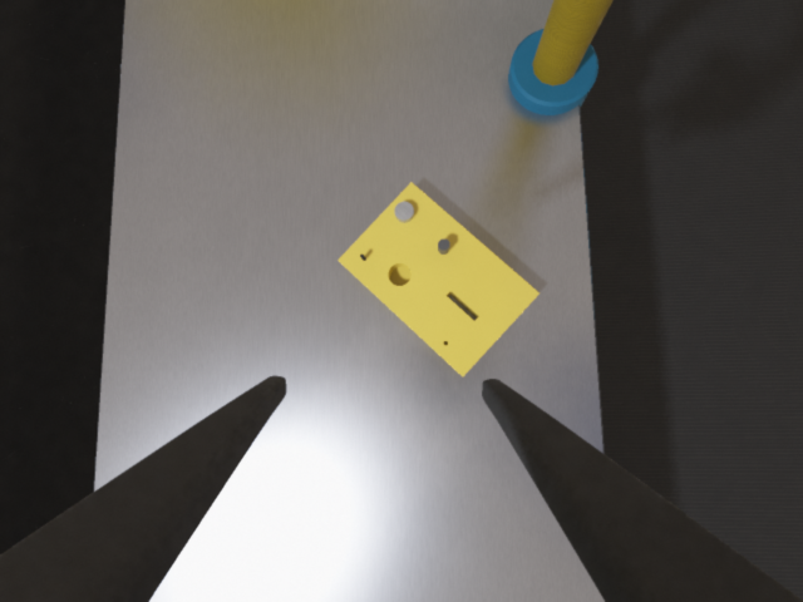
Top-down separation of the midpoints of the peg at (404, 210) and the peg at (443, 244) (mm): 54mm
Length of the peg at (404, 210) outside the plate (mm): 10mm
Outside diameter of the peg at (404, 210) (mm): 19mm
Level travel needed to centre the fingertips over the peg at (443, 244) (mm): 119mm
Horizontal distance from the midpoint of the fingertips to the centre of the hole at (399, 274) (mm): 93mm
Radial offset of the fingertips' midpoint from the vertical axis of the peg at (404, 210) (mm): 154mm
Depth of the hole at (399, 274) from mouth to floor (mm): 18mm
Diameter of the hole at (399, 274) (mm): 23mm
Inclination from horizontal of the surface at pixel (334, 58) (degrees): 0°
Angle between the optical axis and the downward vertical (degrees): 8°
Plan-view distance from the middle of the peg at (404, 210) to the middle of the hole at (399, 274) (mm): 63mm
